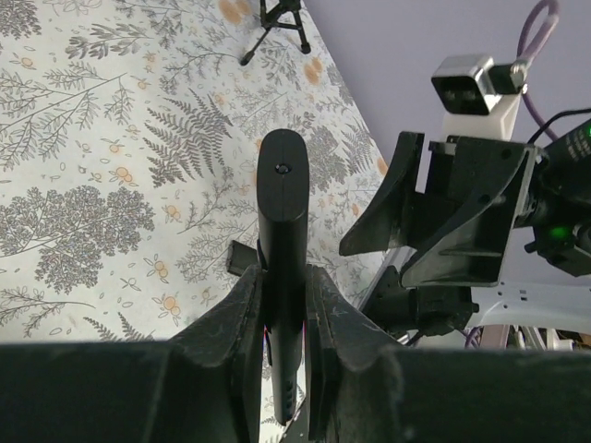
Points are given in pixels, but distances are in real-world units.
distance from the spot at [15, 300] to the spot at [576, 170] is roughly 43.0cm
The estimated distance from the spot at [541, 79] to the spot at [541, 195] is 44.4cm.
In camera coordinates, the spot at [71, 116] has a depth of 35.5cm.
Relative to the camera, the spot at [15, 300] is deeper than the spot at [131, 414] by 25.4cm.
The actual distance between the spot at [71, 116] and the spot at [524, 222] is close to 40.6cm.
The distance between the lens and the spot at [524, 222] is 33.1cm.
